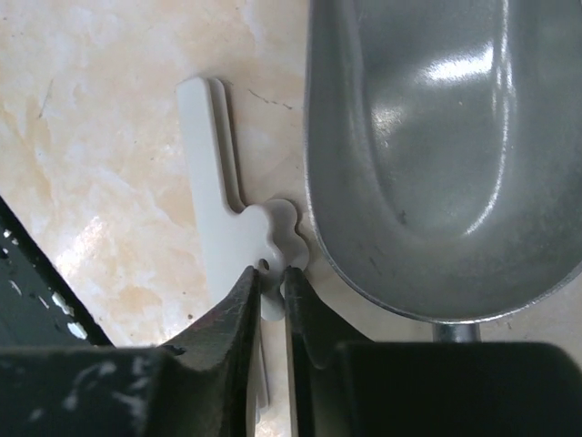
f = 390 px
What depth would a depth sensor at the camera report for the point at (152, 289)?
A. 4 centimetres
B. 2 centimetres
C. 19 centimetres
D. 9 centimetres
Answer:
C.
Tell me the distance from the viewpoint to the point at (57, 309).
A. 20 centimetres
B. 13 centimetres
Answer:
A.
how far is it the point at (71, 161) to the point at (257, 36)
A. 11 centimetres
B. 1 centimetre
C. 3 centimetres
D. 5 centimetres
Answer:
A.
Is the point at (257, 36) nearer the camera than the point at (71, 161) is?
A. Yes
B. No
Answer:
A.
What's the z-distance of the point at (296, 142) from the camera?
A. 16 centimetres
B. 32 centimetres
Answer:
A.
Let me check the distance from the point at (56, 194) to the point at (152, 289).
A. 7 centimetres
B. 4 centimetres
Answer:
A.
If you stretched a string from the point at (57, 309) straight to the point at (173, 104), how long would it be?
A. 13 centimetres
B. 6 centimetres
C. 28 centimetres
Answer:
A.
